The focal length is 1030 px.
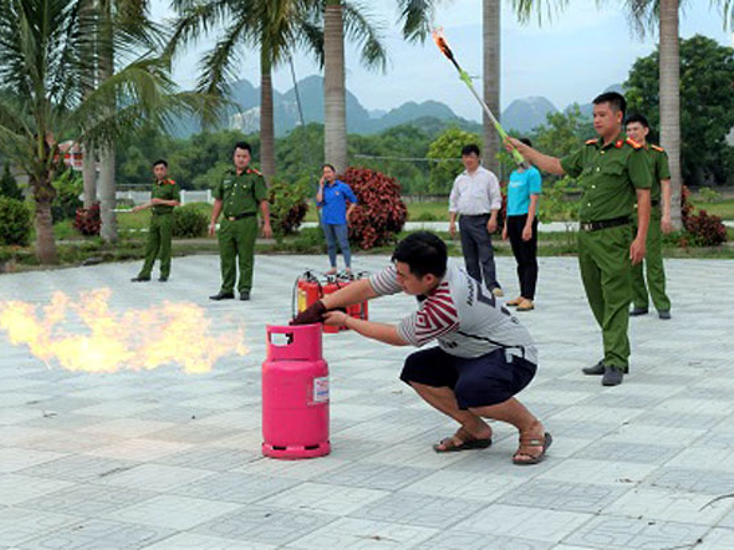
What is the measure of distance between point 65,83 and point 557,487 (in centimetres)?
1632

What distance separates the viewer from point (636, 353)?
27.6 feet

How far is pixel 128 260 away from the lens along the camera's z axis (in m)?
21.4

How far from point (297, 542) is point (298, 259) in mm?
16994

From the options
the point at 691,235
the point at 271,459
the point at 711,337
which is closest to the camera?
the point at 271,459

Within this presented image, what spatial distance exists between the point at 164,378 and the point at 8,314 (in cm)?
553

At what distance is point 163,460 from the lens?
17.5 ft

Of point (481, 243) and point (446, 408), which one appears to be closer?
point (446, 408)

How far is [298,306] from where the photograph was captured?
1011 cm

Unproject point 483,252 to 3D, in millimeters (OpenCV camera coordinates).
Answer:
(1331, -252, 11733)

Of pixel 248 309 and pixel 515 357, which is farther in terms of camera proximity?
pixel 248 309

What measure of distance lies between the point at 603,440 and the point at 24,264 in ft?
55.4

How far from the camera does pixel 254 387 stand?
736cm

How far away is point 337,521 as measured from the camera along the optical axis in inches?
168

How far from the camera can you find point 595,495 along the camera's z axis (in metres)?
4.56

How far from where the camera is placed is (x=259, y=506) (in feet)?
14.8

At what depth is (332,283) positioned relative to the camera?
980 centimetres

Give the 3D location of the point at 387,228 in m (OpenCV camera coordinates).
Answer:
(0.44, -1.00, 22.25)

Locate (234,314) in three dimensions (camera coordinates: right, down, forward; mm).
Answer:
(-1497, 446, 11579)

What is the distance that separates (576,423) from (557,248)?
15.6m

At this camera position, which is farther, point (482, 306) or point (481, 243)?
point (481, 243)

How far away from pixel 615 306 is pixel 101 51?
1446 cm

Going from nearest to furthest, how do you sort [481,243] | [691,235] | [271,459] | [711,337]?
1. [271,459]
2. [711,337]
3. [481,243]
4. [691,235]
